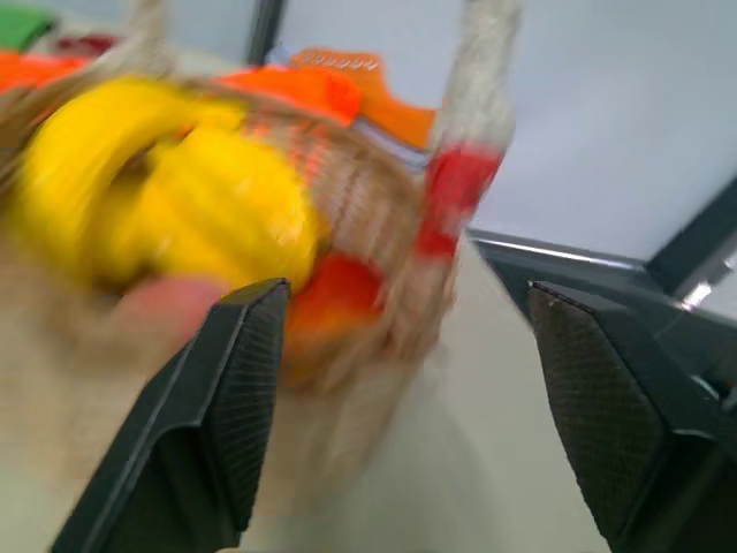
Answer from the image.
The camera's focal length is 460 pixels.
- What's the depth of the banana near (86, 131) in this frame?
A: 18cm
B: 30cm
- A
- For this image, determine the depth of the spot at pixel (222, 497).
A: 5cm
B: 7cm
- B
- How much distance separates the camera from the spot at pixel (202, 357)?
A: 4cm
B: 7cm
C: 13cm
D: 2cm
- B
